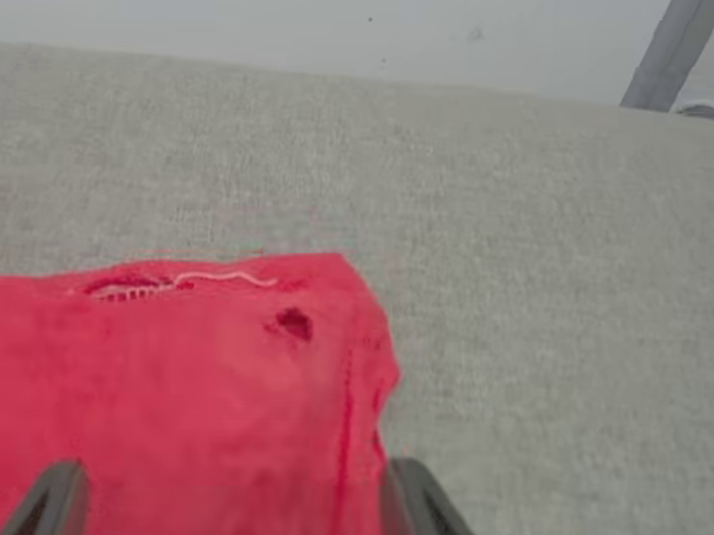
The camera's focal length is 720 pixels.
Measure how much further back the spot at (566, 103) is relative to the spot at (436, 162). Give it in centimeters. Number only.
4.8
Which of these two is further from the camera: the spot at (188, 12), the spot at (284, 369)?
spot at (188, 12)
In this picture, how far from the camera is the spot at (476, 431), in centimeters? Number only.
18.1
